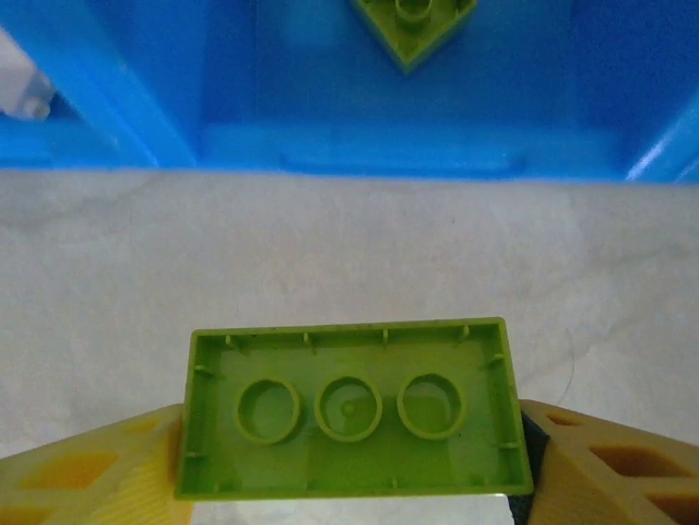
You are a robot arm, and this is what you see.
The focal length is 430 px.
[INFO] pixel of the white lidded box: white lidded box not visible
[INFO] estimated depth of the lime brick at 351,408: 3.4 inches
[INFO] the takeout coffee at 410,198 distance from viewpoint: not found
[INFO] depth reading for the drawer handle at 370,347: no drawer handle visible
